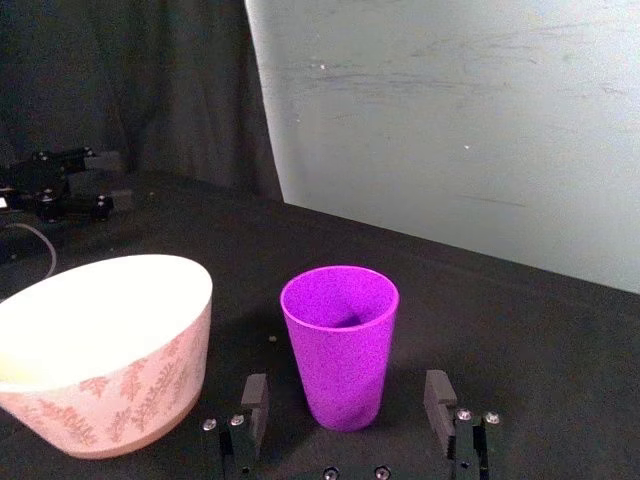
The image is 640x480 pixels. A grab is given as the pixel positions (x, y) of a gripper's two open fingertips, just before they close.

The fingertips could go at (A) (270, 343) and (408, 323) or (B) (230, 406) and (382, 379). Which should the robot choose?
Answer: A

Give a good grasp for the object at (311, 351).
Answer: [[269, 339], [413, 329]]

